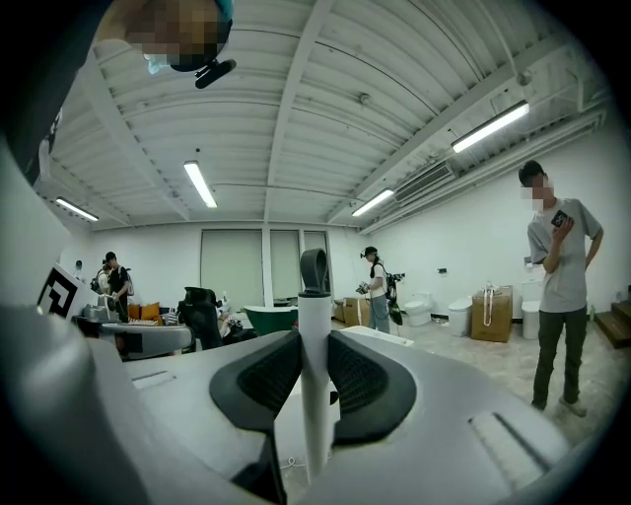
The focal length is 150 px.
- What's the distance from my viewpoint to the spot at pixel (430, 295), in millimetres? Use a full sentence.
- Measured from the camera, the spot at pixel (430, 295) is 2450 millimetres away.
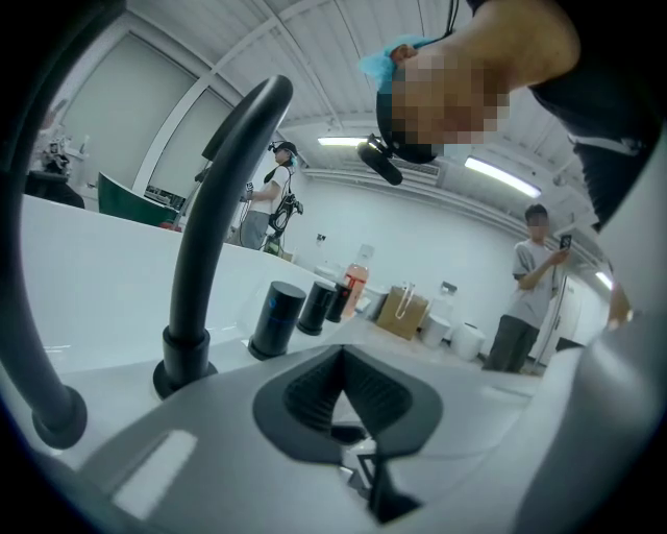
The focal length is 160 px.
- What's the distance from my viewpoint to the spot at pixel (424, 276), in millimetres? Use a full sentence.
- Measured from the camera, the spot at pixel (424, 276) is 2555 millimetres away.
